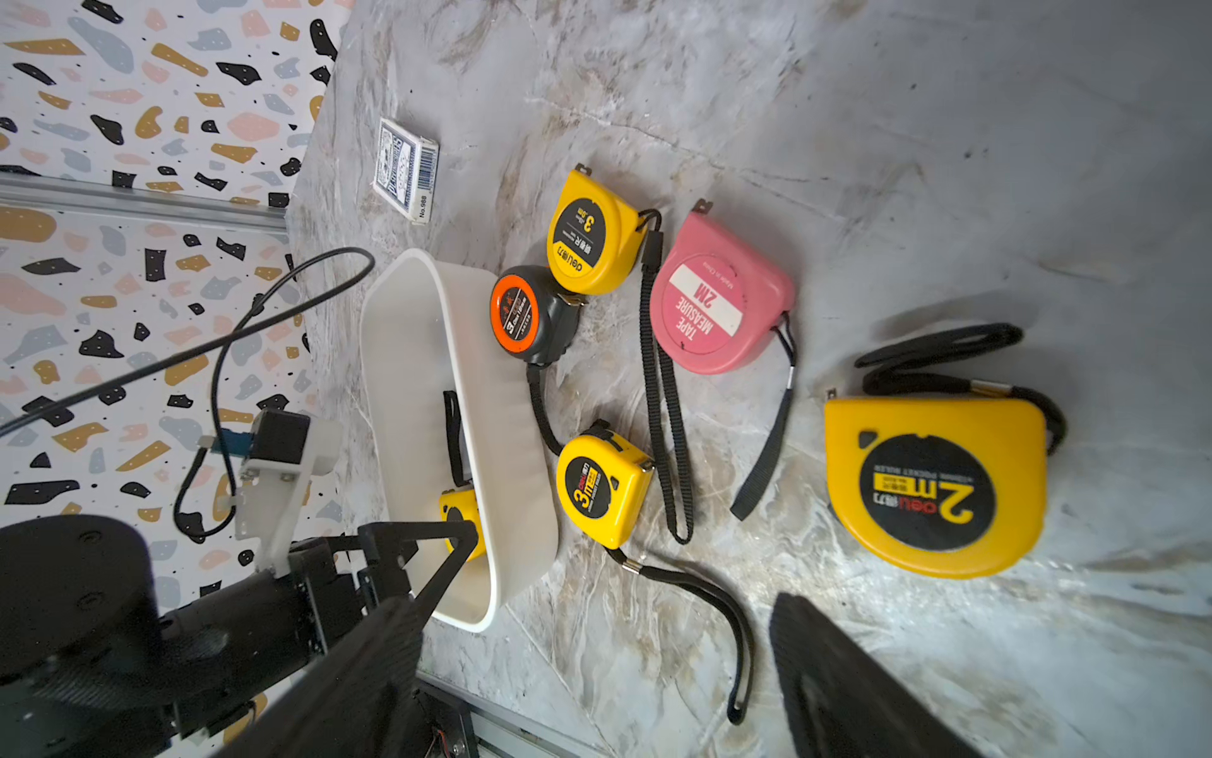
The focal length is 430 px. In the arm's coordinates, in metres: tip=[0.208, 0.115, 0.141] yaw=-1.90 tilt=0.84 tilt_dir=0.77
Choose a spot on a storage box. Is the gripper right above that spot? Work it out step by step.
Storage box: pixel (473, 395)
Going straight down, the gripper lands at: (808, 475)
Error right in the image ≈ -0.178 m
Error up in the image ≈ 0.019 m
Image right, in the arm's axes = (cos(yaw), sin(yaw)) = (cos(-1.90), sin(-1.90)) = (-0.323, -0.946)
Image up, in the arm's axes = (-sin(yaw), cos(yaw)) = (0.946, -0.323)
Move = error right × image right + error up × image up = -0.178 × (-0.323, -0.946) + 0.019 × (0.946, -0.323) = (0.075, 0.162) m
New position = tip + move = (0.208, 0.115) + (0.075, 0.162) = (0.283, 0.277) m
Distance to move = √(0.075² + 0.162²) = 0.179 m
Lined up (within 0.02 m)? 0.179 ≥ 0.02, so no
